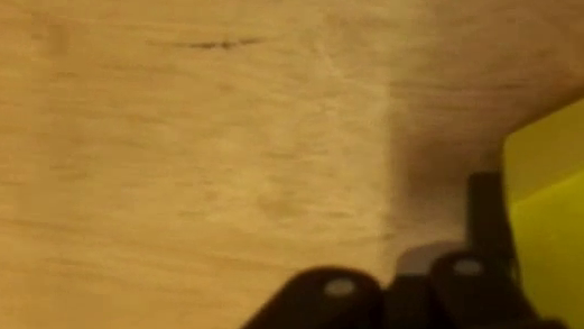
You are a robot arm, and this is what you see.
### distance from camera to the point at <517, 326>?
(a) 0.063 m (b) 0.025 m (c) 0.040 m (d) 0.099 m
d

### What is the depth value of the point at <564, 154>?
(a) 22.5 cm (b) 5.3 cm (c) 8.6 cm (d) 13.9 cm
d

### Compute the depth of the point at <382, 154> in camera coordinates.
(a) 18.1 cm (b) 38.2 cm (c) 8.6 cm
a

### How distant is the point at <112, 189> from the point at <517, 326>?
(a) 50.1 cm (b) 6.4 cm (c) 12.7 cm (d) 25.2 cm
c

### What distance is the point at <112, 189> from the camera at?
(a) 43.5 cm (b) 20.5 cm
b

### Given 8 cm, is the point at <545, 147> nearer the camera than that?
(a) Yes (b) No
b

